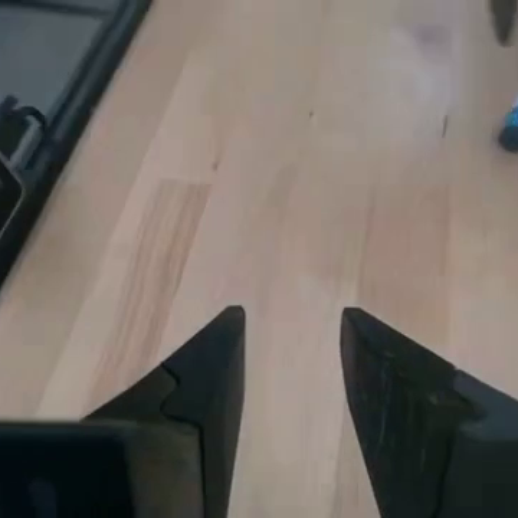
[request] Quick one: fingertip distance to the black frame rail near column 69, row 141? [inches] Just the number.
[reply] 9.7
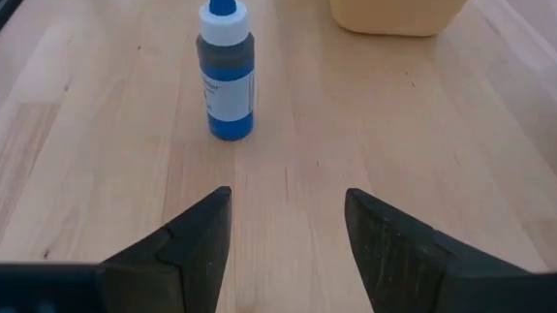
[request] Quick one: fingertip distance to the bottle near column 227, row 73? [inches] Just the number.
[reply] 4.3
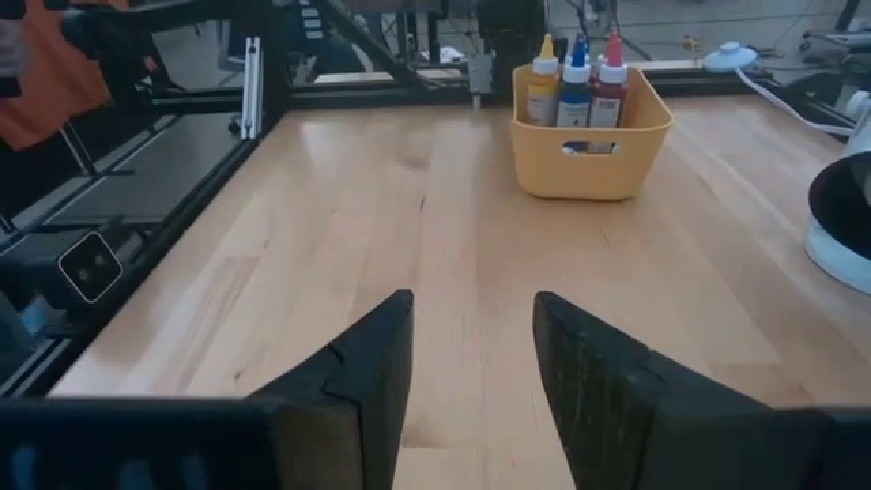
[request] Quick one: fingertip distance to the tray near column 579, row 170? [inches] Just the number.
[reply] 13.2
